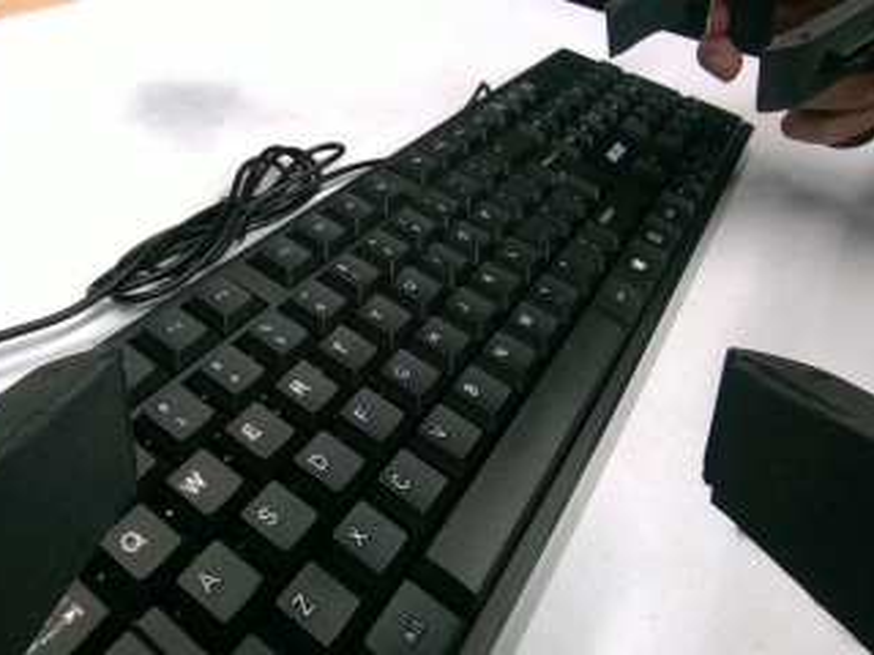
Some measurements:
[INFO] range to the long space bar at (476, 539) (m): 0.14
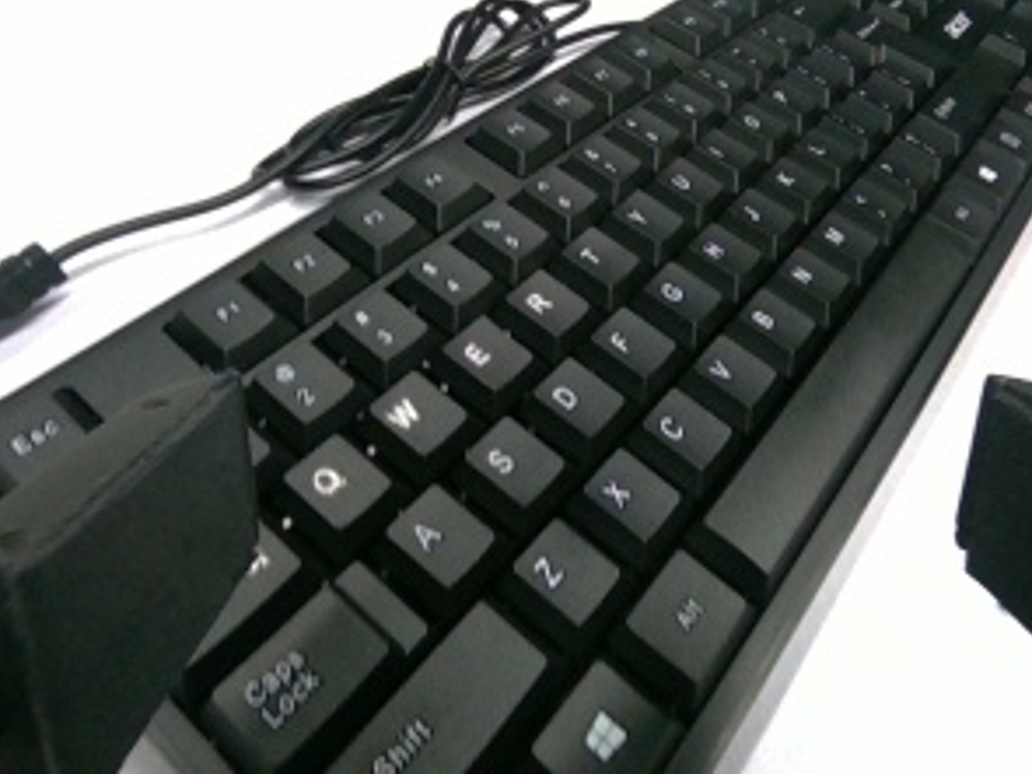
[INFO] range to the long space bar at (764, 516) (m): 0.14
